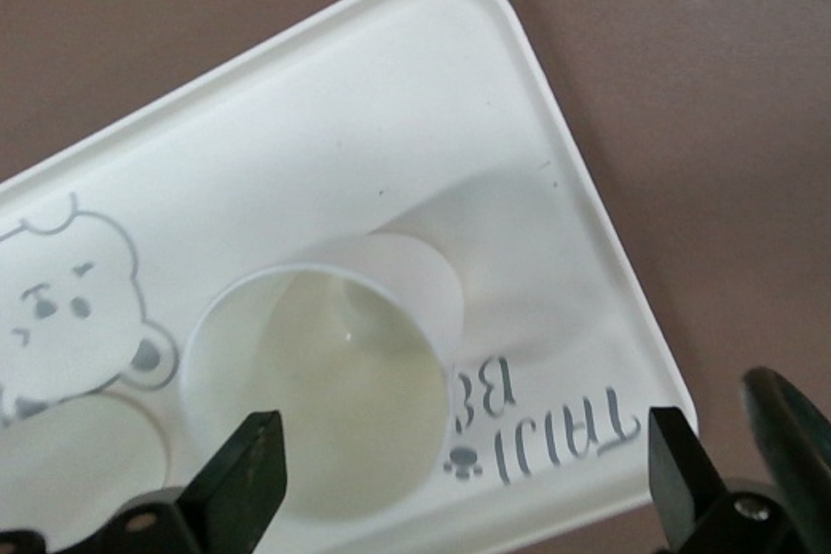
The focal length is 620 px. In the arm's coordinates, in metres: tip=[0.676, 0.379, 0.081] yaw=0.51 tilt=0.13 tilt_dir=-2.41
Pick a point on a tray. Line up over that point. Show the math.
Tray: at (391, 94)
Where the gripper would land: (502, 315)
Gap right in the image ≈ -0.040 m
Gap up in the image ≈ 0.086 m
Image right, in the arm's axes = (cos(yaw), sin(yaw)) = (cos(0.51), sin(0.51)) = (0.873, 0.488)
Image up, in the arm's axes = (-sin(yaw), cos(yaw)) = (-0.488, 0.873)
Move = gap right × image right + gap up × image up = -0.040 × (0.873, 0.488) + 0.086 × (-0.488, 0.873) = (-0.077, 0.056) m
Target = tip + move = (0.676, 0.379) + (-0.077, 0.056) = (0.599, 0.435) m
Distance to move = √((-0.077)² + 0.056²) = 0.095 m
Lined up already (within 0.02 m)? 0.095 ≥ 0.02, so no
